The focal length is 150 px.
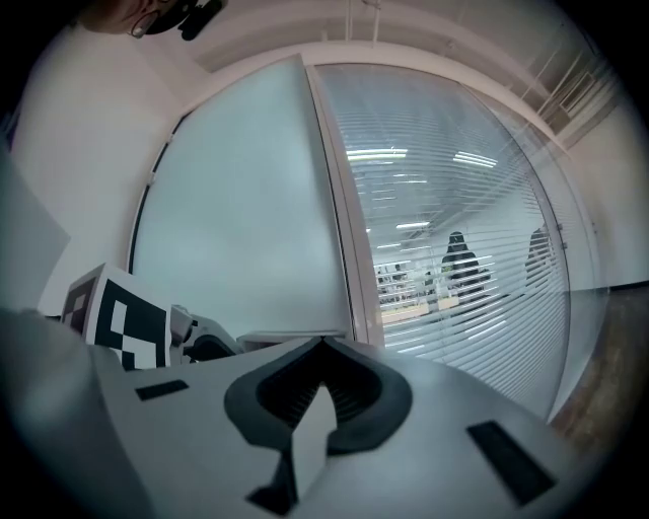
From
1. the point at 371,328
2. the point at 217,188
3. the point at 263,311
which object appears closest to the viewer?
the point at 371,328

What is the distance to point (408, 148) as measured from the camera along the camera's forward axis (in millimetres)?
361

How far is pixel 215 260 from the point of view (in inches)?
13.89

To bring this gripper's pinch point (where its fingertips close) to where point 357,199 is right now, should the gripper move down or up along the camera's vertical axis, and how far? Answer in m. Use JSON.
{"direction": "up", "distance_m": 0.191}

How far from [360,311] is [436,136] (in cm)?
63.3

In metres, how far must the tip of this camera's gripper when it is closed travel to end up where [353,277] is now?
0.194

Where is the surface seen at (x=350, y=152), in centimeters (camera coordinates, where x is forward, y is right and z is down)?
(36.4, 7.2, -30.0)

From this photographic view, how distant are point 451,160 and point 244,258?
0.681 m

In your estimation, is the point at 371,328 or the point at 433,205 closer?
the point at 371,328

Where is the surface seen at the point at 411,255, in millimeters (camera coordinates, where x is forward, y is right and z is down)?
(310, 192, -13)

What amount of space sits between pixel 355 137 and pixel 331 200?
23.7cm

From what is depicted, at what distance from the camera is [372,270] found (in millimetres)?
288

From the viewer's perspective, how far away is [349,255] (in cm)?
29.7

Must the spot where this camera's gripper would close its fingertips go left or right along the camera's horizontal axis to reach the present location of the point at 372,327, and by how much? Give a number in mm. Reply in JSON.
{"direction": "right", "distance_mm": 98}

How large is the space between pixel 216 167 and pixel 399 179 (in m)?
0.578

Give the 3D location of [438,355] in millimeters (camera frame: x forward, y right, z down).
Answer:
(266, 259, 211)

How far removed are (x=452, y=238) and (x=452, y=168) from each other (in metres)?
0.249

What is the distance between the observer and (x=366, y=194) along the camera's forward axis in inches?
13.29

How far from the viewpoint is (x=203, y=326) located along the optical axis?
0.143 m

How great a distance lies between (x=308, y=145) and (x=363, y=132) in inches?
6.85

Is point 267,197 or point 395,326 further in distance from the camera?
point 267,197

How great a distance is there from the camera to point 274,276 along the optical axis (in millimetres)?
330

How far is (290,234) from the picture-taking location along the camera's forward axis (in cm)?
34.3

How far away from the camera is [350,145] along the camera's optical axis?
369mm

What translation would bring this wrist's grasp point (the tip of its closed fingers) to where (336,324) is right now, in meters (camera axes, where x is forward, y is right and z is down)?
(0.194, 0.032, 0.076)

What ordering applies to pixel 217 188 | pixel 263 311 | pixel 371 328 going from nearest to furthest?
1. pixel 371 328
2. pixel 263 311
3. pixel 217 188

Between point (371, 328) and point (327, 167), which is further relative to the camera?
point (327, 167)
